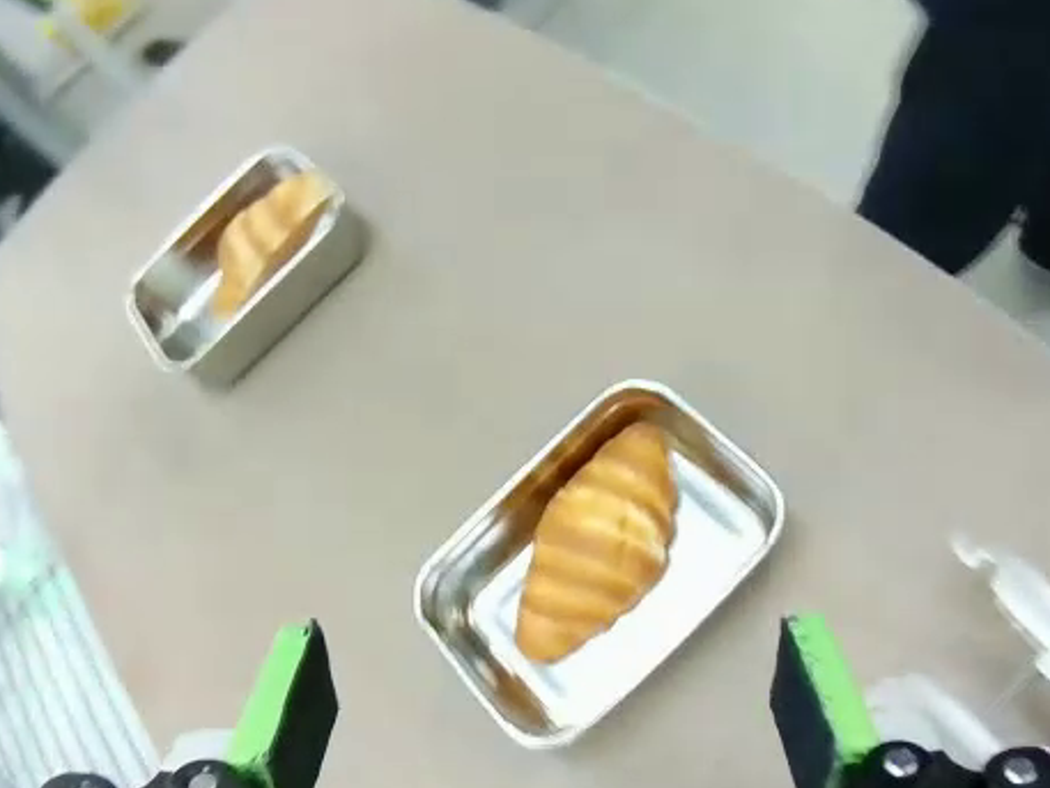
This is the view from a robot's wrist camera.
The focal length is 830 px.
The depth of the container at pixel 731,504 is 46 cm.
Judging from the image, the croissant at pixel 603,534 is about 12 cm long.
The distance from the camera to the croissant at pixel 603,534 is 43 cm.
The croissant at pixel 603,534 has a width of 7 cm.
